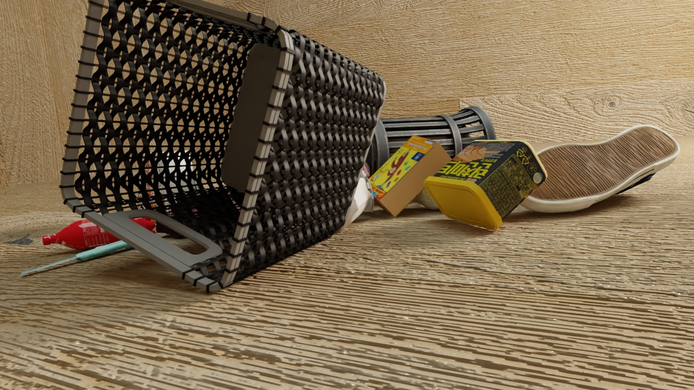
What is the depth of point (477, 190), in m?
0.634
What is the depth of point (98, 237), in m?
0.676
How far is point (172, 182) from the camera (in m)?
0.829
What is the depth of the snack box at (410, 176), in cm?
79.6
